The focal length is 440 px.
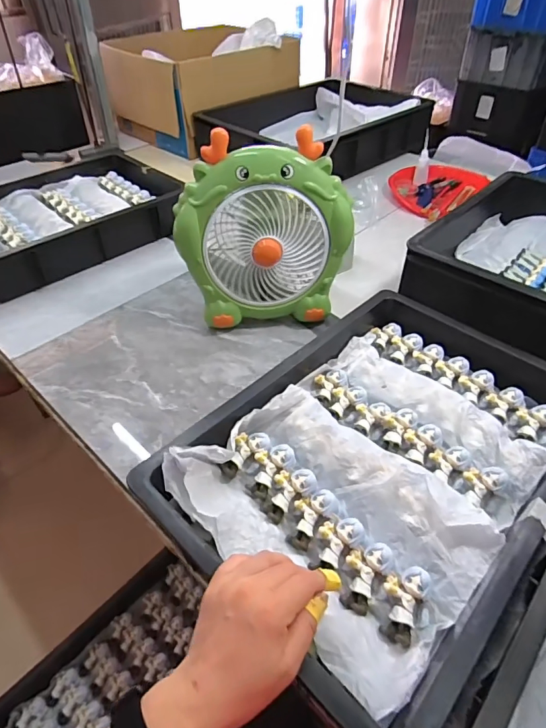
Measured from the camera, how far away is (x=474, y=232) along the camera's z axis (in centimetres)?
81.7

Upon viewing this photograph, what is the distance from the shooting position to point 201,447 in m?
0.44

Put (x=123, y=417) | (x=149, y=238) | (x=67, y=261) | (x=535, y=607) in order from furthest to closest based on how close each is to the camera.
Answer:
(x=149, y=238) → (x=67, y=261) → (x=123, y=417) → (x=535, y=607)

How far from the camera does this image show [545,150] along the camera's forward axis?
1730 millimetres

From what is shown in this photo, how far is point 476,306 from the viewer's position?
0.63 meters

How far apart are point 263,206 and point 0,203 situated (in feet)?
2.18

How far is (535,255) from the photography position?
74.8cm

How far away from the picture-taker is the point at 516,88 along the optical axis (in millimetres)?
1810

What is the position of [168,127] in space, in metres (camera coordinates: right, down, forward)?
(-0.309, -0.704, 1.299)

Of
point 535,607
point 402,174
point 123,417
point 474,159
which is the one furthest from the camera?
point 474,159

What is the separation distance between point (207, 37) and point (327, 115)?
611 millimetres

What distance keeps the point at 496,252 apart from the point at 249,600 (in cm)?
75.3

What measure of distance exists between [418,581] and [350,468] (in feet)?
0.41

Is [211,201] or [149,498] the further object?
[211,201]

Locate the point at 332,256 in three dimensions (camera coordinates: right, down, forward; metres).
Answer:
(0.090, -0.162, 0.659)

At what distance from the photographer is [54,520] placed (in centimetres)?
174.7

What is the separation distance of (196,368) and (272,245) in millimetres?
213

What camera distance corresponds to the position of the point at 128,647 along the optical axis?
905mm

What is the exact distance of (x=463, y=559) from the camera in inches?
15.82

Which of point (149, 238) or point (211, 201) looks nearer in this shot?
point (211, 201)

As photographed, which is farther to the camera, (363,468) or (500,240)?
(500,240)

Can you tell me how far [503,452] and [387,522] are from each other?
6.25 inches

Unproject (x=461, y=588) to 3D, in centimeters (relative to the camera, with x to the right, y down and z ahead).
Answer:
(16.7, 19.9, 38.7)
